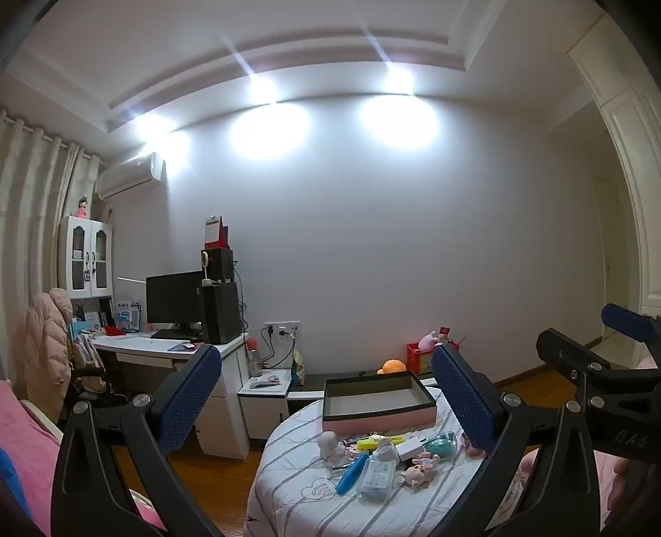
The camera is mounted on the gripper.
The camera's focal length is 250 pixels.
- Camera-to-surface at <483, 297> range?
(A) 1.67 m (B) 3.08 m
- (A)
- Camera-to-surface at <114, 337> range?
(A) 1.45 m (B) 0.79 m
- (A)
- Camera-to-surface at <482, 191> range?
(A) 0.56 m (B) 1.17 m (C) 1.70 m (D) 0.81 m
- (C)
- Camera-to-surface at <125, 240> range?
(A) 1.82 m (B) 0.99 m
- (A)
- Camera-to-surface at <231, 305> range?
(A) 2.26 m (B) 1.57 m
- (B)
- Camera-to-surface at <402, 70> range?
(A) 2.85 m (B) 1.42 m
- (B)
